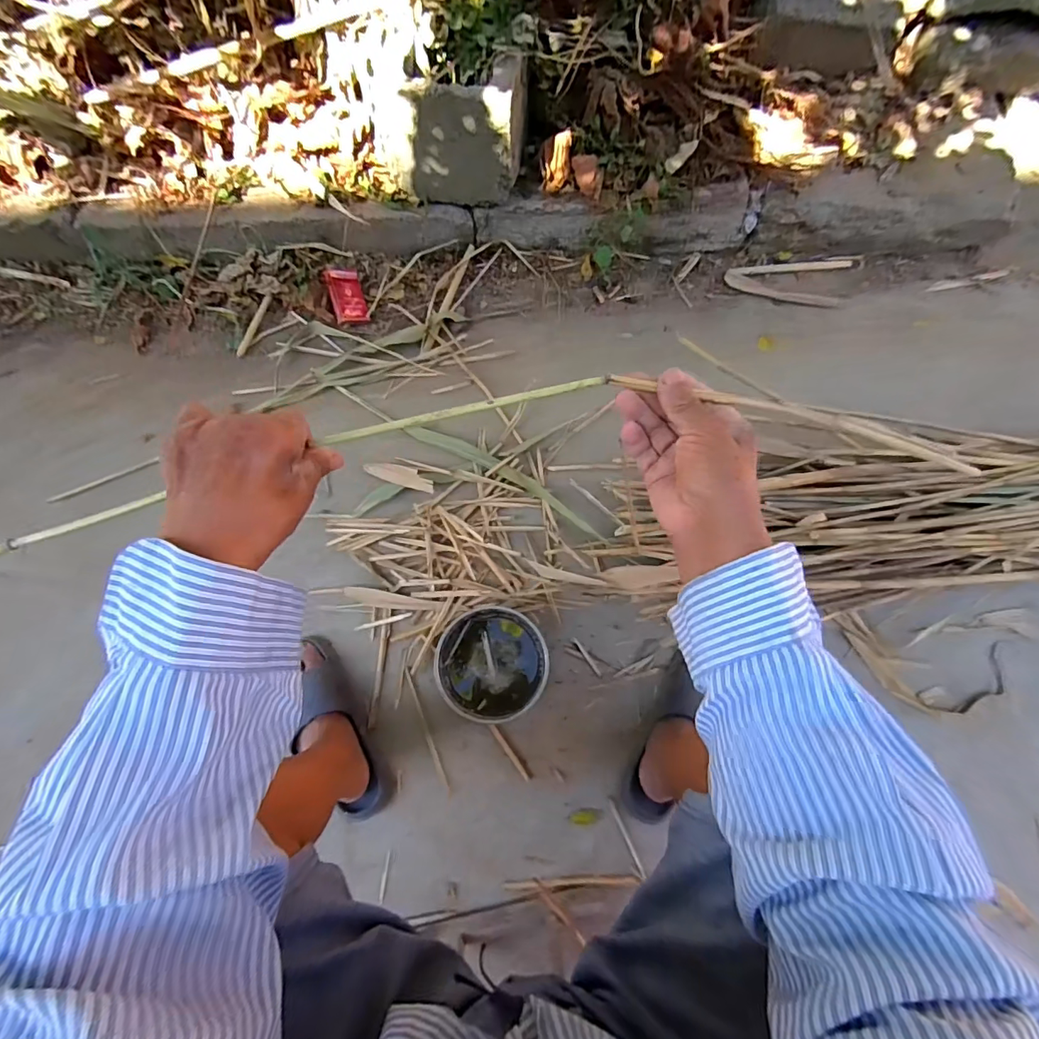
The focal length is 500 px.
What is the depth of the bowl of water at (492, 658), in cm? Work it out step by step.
Opposite edges: (492, 606), (492, 724)
Physical size ~ 17.7 cm
Size in pixels = 724 - 606 = 118 px
Distance from the camera = focal length * physical size / size in pixels = 500 * 17.7 / 118 = 75.0 cm
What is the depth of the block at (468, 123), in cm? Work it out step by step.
Opposite edges: (501, 58), (500, 203)
Physical size ~ 23.6 cm
Size in pixels = sqrt((501 - 500)**2 + (203 - 58)**2) = 145 px
Distance from the camera = focal length * physical size / size in pixels = 500 * 23.6 / 145 = 81.4 cm
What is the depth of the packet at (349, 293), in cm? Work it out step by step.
Opposite edges: (338, 269), (355, 324)
Physical size ~ 10.3 cm
Size in pixels = sqrt((355 - 338)**2 + (324 - 269)**2) = 58 px
Distance from the camera = focal length * physical size / size in pixels = 500 * 10.3 / 58 = 88.8 cm
